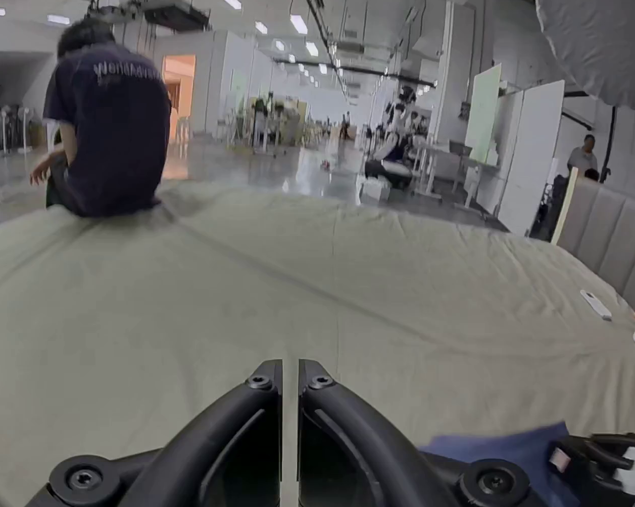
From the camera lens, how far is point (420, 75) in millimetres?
5956

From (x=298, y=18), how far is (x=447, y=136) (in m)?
4.740

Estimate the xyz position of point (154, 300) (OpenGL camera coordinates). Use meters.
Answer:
(-0.248, -0.076, -0.391)

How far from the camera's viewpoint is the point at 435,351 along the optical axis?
15.76 inches

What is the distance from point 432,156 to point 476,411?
4.840 meters

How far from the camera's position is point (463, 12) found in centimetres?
411.6

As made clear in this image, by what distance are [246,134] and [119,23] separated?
15.204 feet

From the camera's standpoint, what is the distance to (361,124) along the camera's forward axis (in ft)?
21.371

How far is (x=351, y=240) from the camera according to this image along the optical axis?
74.8 centimetres

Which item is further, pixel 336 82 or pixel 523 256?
pixel 336 82

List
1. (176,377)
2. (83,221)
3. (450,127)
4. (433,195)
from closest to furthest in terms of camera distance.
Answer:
(176,377), (83,221), (433,195), (450,127)

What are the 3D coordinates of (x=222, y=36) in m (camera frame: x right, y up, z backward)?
(-2.203, 5.252, -5.357)

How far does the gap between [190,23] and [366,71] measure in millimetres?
4500

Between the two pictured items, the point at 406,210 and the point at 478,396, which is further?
the point at 406,210

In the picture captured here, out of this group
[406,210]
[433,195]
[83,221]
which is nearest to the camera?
[83,221]

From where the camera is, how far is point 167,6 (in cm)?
405.8

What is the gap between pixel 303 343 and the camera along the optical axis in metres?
0.379

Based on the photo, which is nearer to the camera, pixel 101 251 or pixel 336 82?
pixel 101 251

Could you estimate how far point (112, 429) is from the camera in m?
0.199

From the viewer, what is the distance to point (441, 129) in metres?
5.091

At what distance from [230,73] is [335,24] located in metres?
2.993

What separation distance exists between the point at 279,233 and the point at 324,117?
6653 millimetres

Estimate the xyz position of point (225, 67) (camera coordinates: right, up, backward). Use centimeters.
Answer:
(-212.0, 445.2, -566.1)
